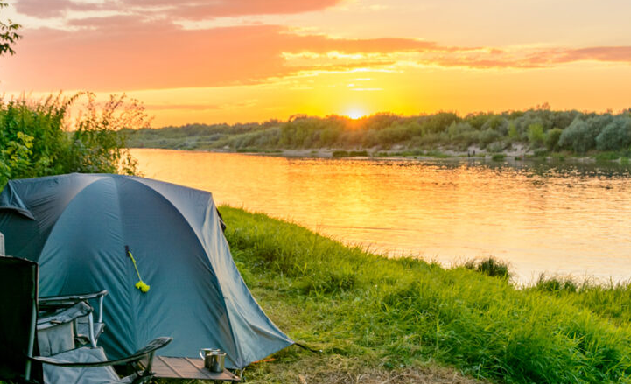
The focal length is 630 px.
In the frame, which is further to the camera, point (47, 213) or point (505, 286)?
point (505, 286)

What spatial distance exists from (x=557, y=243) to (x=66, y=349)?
16.6 meters

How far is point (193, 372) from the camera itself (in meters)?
3.82

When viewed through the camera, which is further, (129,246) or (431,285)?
(431,285)

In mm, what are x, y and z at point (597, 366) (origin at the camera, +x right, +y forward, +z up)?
(2538, 5604, -1576)

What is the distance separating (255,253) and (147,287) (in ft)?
15.7

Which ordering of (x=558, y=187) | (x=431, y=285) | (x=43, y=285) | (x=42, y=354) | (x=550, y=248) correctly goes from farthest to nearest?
(x=558, y=187) > (x=550, y=248) > (x=431, y=285) > (x=43, y=285) > (x=42, y=354)

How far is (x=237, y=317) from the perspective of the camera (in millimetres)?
5272

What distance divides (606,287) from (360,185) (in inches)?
1069

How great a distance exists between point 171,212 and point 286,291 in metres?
2.94

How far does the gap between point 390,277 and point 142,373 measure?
5322 millimetres

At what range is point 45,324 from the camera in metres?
3.71

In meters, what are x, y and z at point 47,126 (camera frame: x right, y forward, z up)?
(-4.98, 11.92, 1.21)

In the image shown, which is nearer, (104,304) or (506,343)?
(104,304)

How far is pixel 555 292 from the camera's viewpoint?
9.64m

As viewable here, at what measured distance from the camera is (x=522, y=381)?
17.1 feet

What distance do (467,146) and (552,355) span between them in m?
75.2

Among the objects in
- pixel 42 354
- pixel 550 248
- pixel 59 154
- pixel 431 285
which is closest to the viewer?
pixel 42 354

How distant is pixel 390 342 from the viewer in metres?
5.92

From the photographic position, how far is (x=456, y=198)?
30.4 m

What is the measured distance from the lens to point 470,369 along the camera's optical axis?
5.41 m

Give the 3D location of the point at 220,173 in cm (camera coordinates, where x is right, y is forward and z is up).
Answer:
(-629, 4206, 119)

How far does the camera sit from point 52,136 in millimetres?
11975
